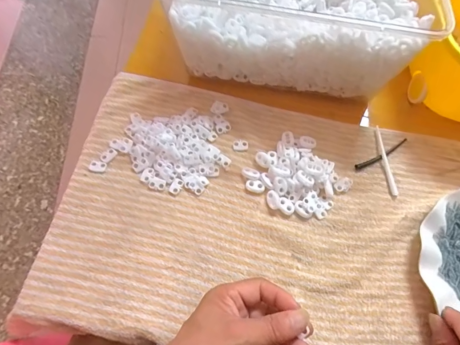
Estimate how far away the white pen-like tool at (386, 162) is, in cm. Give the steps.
Edge pixels: (375, 127), (396, 197)
Actual size parallel to the image plane ~ 9.1 cm
Size in the image = sqrt((396 - 375)**2 + (197 - 127)**2) = 73 px
Focal length ~ 320 px
Distance from the camera = focal length * actual size / size in the image = 320 * 9.1 / 73 = 39.9 cm
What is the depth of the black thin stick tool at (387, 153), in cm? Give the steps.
Edge pixels: (354, 168), (407, 140)
Actual size parallel to the image plane ~ 7.5 cm
Size in the image = sqrt((407 - 354)**2 + (168 - 140)**2) = 60 px
Distance from the camera = focal length * actual size / size in the image = 320 * 7.5 / 60 = 40.0 cm
